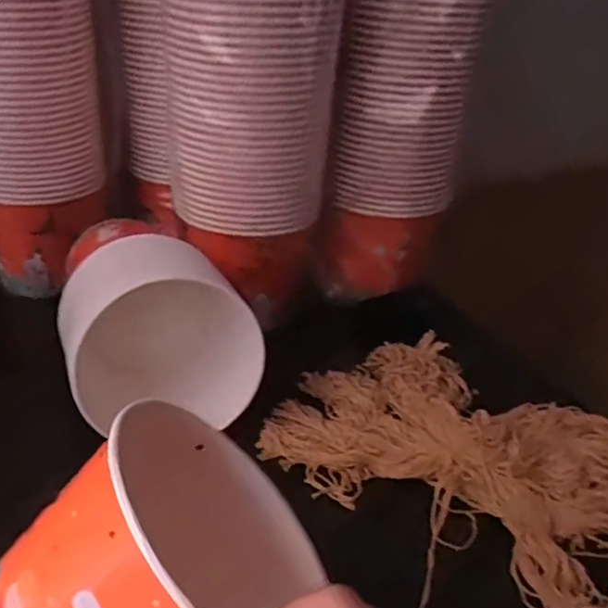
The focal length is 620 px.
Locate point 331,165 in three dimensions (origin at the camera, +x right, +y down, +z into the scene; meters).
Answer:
(0.026, -0.150, 0.730)

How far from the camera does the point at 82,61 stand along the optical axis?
2.162ft

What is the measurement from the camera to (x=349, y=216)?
2.436 feet

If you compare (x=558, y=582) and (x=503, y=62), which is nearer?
(x=558, y=582)

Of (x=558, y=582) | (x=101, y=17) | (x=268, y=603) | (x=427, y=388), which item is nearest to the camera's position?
(x=268, y=603)

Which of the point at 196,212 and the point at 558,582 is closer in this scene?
the point at 558,582

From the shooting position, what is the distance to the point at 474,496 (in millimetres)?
529

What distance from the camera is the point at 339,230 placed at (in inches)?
29.70

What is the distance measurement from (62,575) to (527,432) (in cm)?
42.8

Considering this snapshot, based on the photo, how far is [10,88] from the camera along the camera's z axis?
0.650 m

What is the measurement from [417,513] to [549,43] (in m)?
0.401

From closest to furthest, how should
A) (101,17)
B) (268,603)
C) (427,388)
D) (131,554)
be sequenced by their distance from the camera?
(131,554) → (268,603) → (427,388) → (101,17)

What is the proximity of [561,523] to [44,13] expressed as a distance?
2.166 feet

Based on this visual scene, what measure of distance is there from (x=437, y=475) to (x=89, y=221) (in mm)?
493

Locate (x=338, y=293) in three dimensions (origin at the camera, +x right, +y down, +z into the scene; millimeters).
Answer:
(40, -10, 787)

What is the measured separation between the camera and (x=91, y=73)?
2.309ft

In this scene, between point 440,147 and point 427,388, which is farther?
point 440,147

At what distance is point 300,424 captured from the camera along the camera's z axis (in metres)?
0.582

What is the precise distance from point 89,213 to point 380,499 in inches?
18.87

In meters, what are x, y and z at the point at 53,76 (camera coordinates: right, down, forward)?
(-0.262, -0.233, 0.652)

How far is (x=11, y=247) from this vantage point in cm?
73.5

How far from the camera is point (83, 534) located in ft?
0.849

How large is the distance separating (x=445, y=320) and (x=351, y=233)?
0.153 metres
